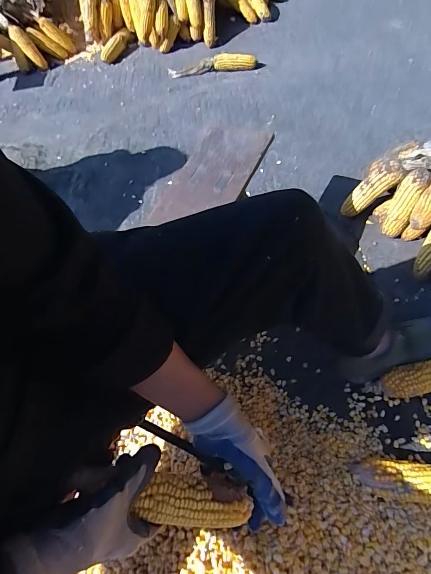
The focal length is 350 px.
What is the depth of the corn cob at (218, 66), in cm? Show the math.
Edge pixels: (168, 69), (257, 59)
Physical span ≈ 34.7 cm
Span in pixels = √((257 - 168)² + (69 - 59)²) = 90 px
Depth = focal length · physical span / span in pixels = 350 · 34.7 / 90 = 134.9 cm
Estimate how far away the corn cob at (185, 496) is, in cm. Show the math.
Edge pixels: (135, 499), (251, 515)
Physical span ≈ 12.5 cm
Span in pixels = √((251 - 135)² + (515 - 499)²) = 117 px
Depth = focal length · physical span / span in pixels = 350 · 12.5 / 117 = 37.4 cm
